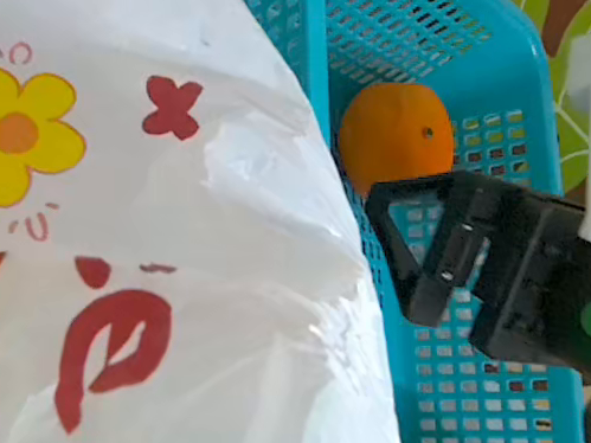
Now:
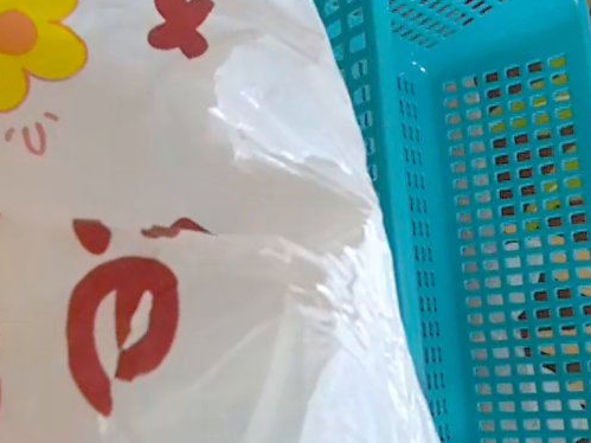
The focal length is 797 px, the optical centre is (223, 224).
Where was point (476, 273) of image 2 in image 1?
hidden
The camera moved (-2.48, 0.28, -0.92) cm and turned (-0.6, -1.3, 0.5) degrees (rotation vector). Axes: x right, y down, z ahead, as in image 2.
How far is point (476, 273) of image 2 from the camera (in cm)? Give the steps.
Same point in image 1: hidden, so can't triangulate
Depth: about 52.6 cm
